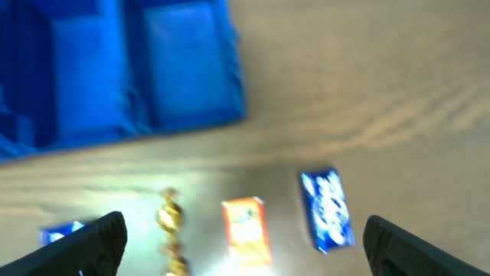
(1) Should the gripper head right in the camera's view if it wants to get sideways closer to the blue pack at pixel [328, 208]?
(A) yes
(B) no
Solution: (A) yes
(2) In the camera's view, would moving the gripper a little to the right bring it sideways nearer to the gold-wrapped sweet at pixel [169, 221]?
(A) yes
(B) no
Solution: (B) no
